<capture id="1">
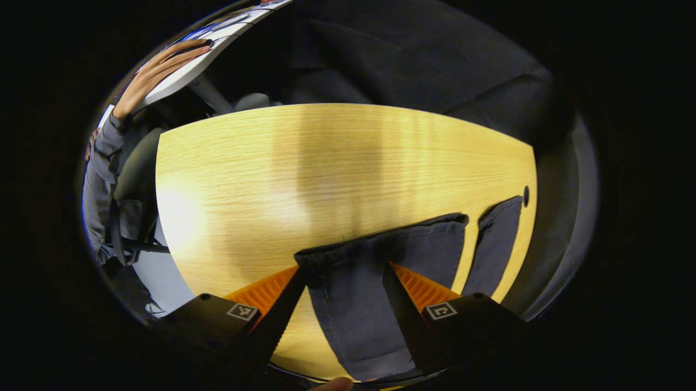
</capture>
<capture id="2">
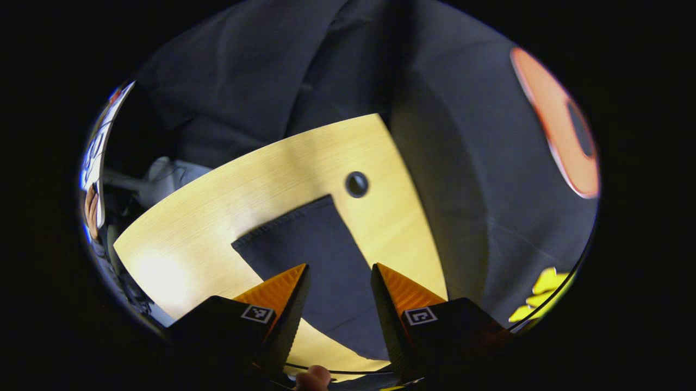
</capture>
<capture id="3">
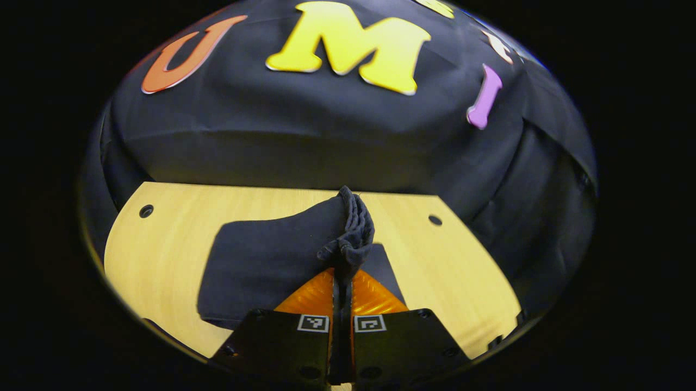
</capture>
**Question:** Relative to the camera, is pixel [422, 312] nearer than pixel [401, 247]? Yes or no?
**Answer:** yes

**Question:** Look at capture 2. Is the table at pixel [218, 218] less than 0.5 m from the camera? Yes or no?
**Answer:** yes

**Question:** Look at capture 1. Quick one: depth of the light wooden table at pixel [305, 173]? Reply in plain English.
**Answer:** Somewhere near 0.125 m.

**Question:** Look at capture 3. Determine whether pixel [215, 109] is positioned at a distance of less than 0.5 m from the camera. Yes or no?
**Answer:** yes

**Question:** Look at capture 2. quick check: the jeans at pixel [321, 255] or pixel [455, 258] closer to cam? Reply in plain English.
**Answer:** It looks like the jeans at pixel [321, 255] is nearer.

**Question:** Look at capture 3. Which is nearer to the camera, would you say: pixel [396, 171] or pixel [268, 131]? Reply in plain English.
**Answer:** That's pixel [268, 131].

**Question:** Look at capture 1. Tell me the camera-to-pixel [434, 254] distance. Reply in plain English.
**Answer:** Its depth is about 0.159 m.

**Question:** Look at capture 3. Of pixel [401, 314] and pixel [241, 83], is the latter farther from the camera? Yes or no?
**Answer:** yes

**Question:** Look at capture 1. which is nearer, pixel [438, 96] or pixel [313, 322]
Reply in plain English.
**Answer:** Going with pixel [313, 322].

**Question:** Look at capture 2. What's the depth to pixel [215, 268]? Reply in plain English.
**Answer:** Depth: 0.221 m.

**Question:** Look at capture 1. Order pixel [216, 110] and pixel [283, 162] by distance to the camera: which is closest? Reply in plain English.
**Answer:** Pixel [283, 162] is nearer.

